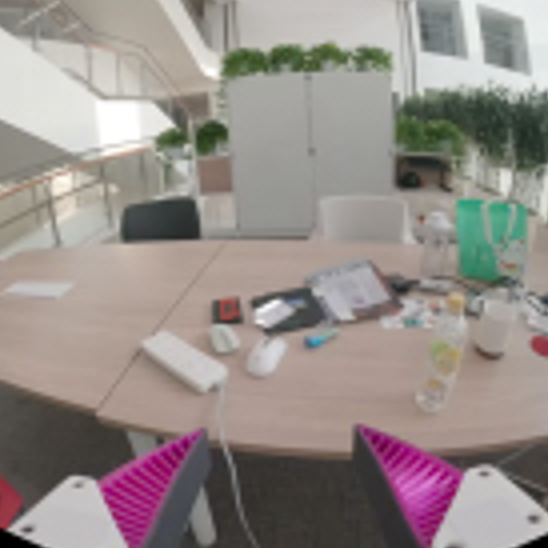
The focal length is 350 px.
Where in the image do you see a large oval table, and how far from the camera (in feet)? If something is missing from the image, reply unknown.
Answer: (x=74, y=342), 3 ft
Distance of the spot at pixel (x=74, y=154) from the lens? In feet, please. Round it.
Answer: about 11 ft
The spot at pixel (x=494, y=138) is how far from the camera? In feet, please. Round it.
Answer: about 12 ft
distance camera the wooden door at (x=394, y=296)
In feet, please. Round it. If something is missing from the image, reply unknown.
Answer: unknown
